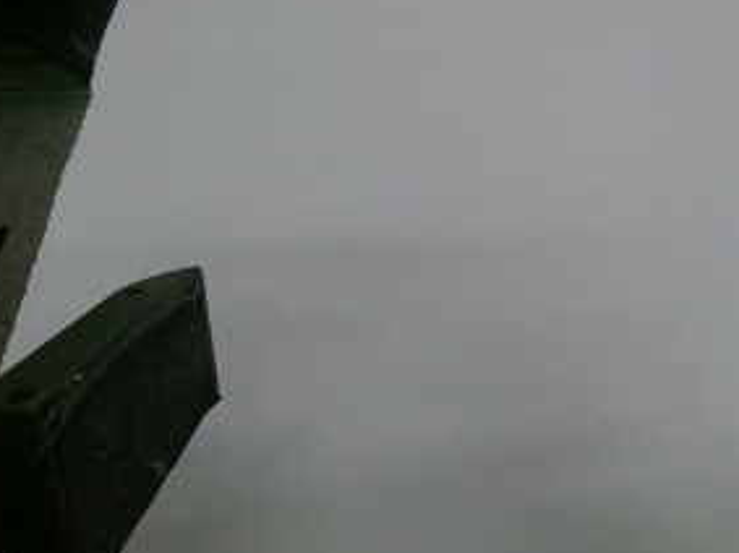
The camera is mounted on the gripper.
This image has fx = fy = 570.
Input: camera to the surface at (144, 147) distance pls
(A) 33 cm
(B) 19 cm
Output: (B) 19 cm
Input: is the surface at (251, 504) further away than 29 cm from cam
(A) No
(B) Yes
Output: (A) No
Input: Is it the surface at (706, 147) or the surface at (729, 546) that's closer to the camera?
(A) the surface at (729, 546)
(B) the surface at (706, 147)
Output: (A) the surface at (729, 546)
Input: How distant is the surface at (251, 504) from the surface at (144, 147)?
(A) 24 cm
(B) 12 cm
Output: (B) 12 cm
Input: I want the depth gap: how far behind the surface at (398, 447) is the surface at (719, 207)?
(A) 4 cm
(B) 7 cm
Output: (A) 4 cm
